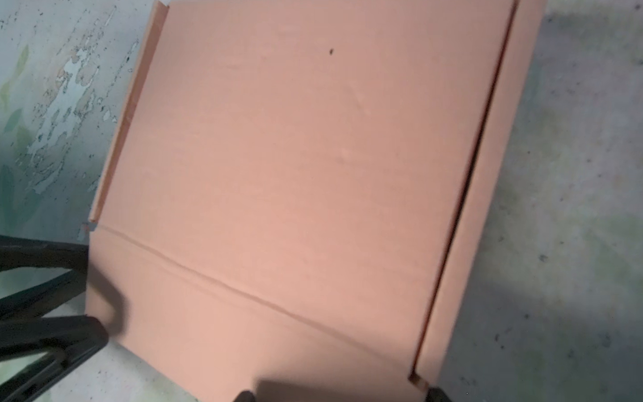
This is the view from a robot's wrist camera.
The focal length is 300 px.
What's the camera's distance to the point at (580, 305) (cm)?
about 9.3 cm
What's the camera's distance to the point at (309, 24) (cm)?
about 11.2 cm
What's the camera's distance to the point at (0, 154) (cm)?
about 28.4 cm
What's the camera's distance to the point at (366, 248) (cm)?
about 8.4 cm
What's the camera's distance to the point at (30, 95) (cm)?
about 28.1 cm
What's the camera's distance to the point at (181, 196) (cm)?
about 12.2 cm
